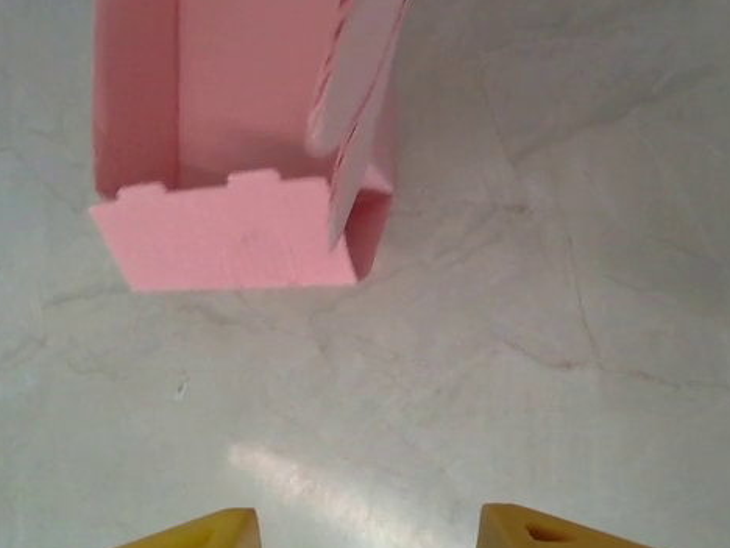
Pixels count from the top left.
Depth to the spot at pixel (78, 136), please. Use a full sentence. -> The camera sees the spot at pixel (78, 136) at a depth of 298 millimetres.
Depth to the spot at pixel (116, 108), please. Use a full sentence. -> The camera sees the spot at pixel (116, 108) at a depth of 246 millimetres.
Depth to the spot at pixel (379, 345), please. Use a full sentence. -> The camera sees the spot at pixel (379, 345) at a depth of 226 millimetres.
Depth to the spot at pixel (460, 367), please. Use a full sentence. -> The camera sees the spot at pixel (460, 367) at a depth of 213 millimetres.
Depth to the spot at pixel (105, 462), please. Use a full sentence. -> The camera sees the spot at pixel (105, 462) at a depth of 277 millimetres.
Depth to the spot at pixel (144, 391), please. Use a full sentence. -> The camera sees the spot at pixel (144, 391) at a depth of 270 millimetres.
